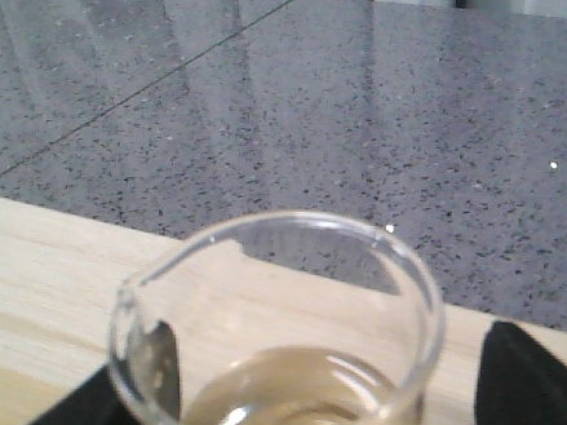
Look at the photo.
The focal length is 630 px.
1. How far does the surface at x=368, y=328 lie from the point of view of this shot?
around 11.6 cm
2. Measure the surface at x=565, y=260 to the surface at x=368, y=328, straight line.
around 12.4 cm
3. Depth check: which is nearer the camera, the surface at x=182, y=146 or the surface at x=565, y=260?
the surface at x=565, y=260
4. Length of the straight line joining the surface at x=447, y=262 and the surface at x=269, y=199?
around 8.0 cm
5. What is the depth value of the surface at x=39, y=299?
around 19.4 cm
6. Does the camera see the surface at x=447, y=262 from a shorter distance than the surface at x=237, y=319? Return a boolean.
false
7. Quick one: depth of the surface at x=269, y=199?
around 26.0 cm
